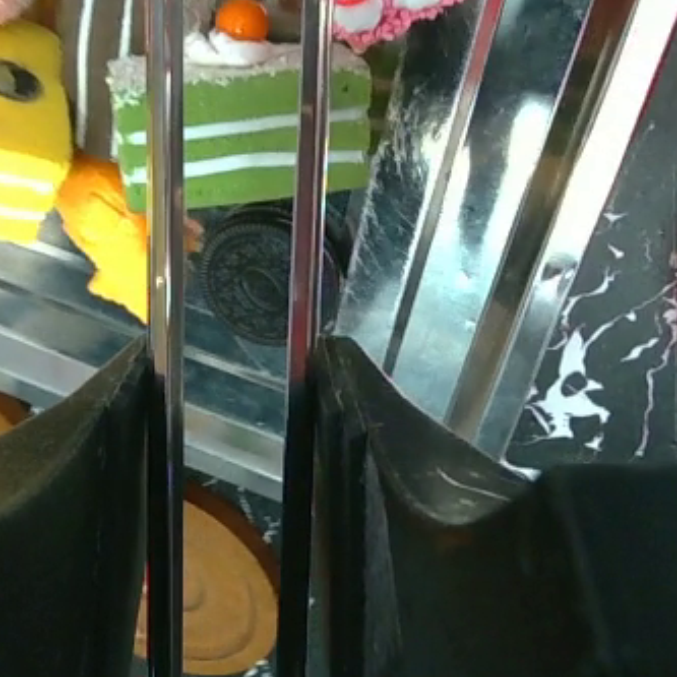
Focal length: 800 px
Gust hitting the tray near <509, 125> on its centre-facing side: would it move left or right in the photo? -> right
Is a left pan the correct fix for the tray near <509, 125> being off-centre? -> no
